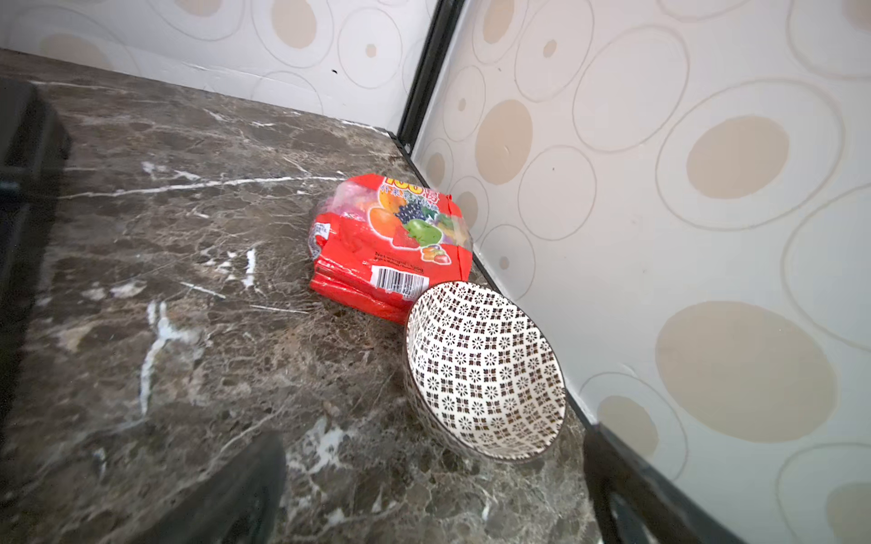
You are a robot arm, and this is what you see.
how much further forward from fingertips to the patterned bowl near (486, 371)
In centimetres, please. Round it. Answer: approx. 12 centimetres
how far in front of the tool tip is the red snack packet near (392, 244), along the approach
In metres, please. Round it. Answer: approx. 0.18 metres
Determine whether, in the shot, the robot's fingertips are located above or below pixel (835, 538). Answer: above
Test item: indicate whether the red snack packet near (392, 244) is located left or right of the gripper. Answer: left
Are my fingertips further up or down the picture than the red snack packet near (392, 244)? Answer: down
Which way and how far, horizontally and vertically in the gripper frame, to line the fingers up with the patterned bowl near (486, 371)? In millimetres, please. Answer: right 40 millimetres and down 90 millimetres
